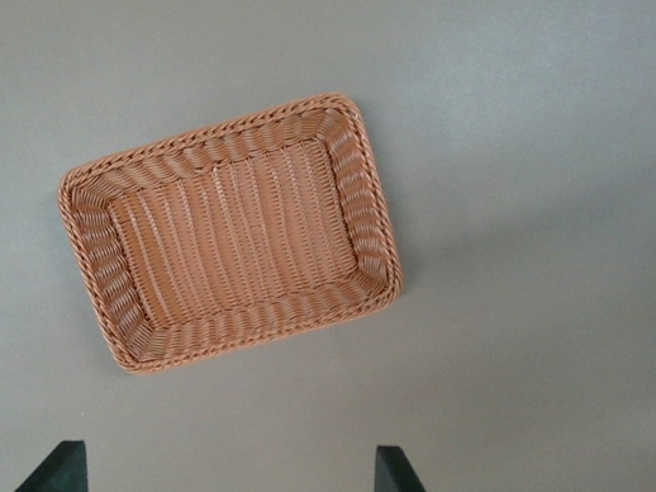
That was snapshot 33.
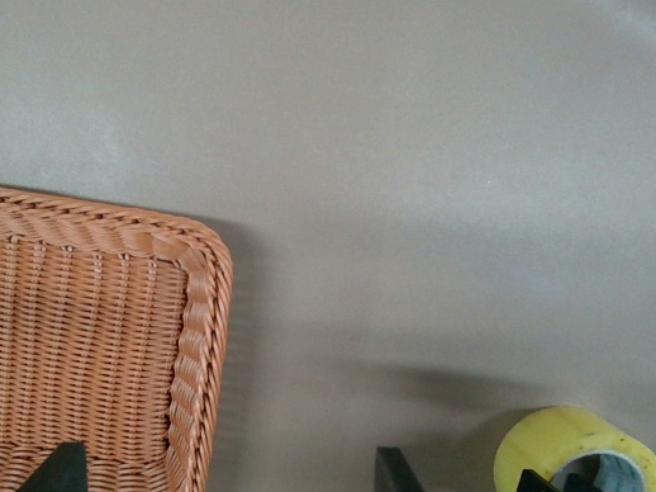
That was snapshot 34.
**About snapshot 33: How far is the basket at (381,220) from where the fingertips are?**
about 16.7 inches

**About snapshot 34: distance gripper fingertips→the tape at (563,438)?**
about 12.8 inches

